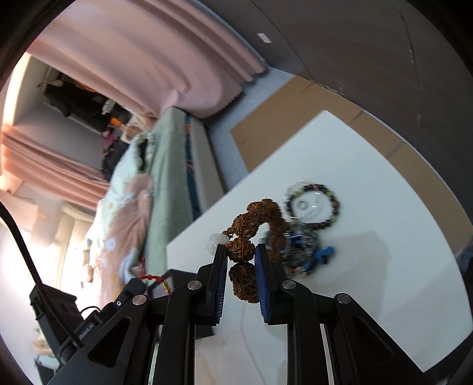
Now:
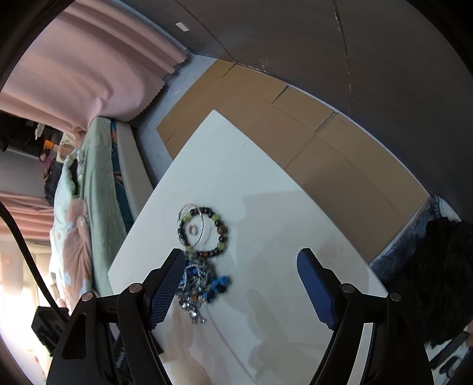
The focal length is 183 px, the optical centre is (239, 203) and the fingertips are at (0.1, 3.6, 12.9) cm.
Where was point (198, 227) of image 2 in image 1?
[309, 202]
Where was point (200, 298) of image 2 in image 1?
[297, 269]
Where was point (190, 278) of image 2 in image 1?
[292, 248]
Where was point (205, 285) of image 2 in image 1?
[310, 255]
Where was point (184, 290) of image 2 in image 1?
[285, 259]
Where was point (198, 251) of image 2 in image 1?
[306, 223]
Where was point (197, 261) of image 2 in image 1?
[302, 232]
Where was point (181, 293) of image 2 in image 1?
[280, 262]
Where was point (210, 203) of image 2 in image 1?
[323, 183]
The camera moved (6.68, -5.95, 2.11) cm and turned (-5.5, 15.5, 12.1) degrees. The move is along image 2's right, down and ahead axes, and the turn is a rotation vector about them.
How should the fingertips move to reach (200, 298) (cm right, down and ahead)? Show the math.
Same point in image 1: (297, 269)
Lens distortion: too large to triangulate
Depth ≈ 17.7 cm
Right of the camera ≈ -4.2 cm
Down from the camera ≈ 10.3 cm
Offset = (right, down, depth) − fingertips = (-4.2, 10.3, 17.7) − (0.1, 3.6, 12.9) = (-4.3, 6.7, 4.8) cm
Between the fingers? no
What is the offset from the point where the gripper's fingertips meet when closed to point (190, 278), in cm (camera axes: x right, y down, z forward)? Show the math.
Same point in image 1: (292, 248)
Lens distortion: too large to triangulate
Depth ≈ 18.9 cm
Right of the camera ≈ -5.5 cm
Down from the camera ≈ 8.4 cm
Offset = (right, down, depth) − fingertips = (-5.5, 8.4, 18.9) − (0.1, 3.6, 12.9) = (-5.6, 4.8, 6.0) cm
Between the fingers? no
